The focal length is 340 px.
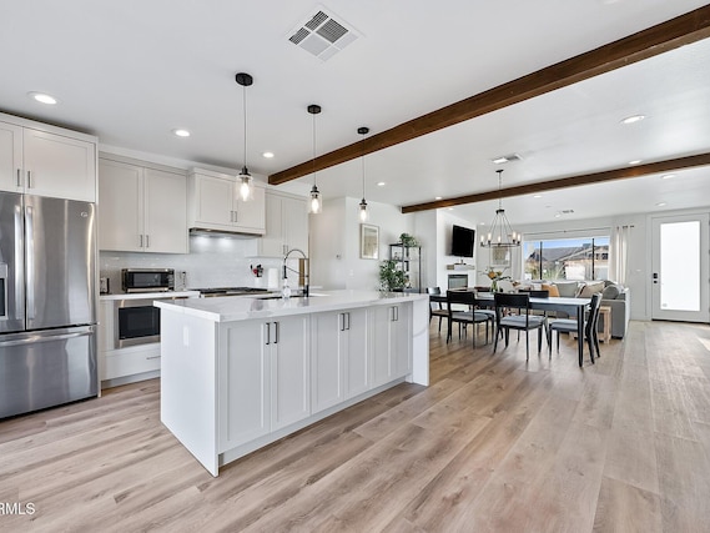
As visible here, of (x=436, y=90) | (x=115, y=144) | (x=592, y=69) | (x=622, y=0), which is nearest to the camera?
(x=622, y=0)

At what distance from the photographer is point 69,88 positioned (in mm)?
2496

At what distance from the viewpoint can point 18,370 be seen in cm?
264

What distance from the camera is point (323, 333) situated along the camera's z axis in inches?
100

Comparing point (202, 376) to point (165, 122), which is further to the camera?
point (165, 122)

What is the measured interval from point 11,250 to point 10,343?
747 mm

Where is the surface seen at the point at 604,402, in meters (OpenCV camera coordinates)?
(2.20, 1.20, 3.06)

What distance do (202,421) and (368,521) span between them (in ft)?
3.61

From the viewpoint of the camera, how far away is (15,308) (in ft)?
8.63

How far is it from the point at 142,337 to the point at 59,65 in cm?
248

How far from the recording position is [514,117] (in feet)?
10.4

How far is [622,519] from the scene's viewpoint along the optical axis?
1.64 meters

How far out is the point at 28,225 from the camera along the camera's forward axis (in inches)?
107

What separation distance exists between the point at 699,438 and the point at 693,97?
2.62m

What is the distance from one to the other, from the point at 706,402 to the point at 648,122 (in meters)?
2.59

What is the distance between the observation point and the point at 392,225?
7.48 meters

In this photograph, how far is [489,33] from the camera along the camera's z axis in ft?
6.63

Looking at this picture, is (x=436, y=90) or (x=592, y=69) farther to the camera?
(x=436, y=90)

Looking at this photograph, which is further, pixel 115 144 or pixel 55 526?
pixel 115 144

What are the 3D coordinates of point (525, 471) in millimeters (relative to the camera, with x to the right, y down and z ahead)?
(998, 1200, 2013)

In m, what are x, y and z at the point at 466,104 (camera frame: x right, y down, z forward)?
(0.92, -1.35, 2.84)

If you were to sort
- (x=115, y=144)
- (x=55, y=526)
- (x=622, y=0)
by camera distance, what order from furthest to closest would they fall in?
(x=115, y=144), (x=622, y=0), (x=55, y=526)

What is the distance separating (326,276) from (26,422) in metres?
4.58
